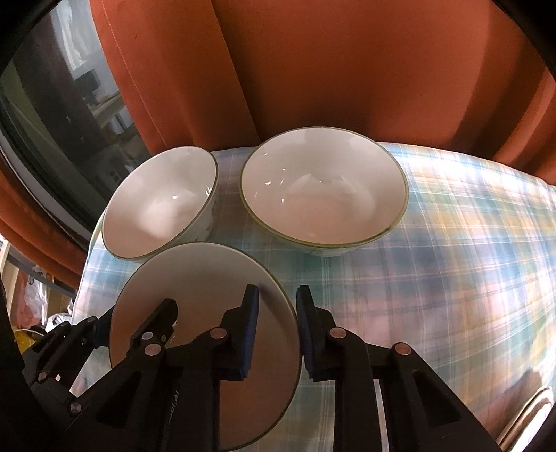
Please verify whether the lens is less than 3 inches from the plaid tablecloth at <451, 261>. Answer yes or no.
no
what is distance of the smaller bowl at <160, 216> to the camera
About 212 millimetres from the camera.
